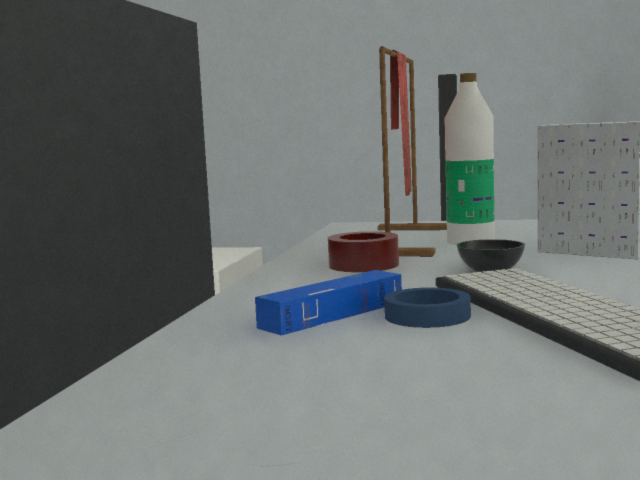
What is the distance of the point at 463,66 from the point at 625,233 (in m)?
2.795

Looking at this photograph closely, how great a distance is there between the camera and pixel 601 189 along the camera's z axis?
120.1cm

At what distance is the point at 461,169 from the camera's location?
136.7 centimetres

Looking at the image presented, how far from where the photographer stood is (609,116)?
11.281 feet

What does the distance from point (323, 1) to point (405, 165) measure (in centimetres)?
313.1

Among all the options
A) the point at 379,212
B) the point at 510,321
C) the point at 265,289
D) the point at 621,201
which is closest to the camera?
the point at 510,321

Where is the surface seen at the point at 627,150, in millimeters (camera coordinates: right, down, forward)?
(475, -138, 1167)

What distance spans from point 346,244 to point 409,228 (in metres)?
0.456

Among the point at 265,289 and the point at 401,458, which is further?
the point at 265,289

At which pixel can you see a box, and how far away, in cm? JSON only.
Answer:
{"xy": [324, 301], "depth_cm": 87.8}

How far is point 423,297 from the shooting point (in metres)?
0.930

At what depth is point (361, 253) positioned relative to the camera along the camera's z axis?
3.855 feet

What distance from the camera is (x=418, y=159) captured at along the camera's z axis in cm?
406.7

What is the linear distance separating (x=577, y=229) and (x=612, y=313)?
453 millimetres

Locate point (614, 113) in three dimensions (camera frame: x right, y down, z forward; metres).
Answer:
(1.333, -0.573, 3.423)

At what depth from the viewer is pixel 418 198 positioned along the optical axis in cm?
410.3

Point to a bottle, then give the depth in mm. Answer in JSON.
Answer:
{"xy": [469, 165], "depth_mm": 1361}

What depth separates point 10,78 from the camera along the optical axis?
44.02 inches

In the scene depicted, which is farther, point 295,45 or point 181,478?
point 295,45
